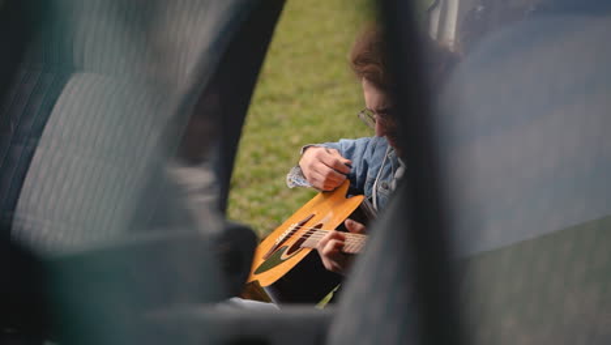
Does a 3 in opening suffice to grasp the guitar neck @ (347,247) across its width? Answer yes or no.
yes
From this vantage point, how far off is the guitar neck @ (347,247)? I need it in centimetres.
359.4 cm
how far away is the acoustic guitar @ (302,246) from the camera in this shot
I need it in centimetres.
408.0 cm
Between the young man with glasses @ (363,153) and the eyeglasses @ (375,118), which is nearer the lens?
the eyeglasses
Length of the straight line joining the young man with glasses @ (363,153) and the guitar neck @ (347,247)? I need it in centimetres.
45.0 cm
